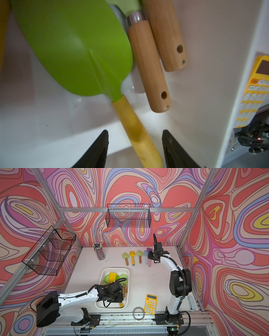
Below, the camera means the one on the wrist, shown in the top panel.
forward gap from the fingertips along the gripper's pointing direction to the green shovel seen at x=75, y=48 ... 0.021 meters.
pre-approach end effector alignment for the green shovel seen at x=75, y=48 ... 0.050 meters left, then 0.077 meters up.
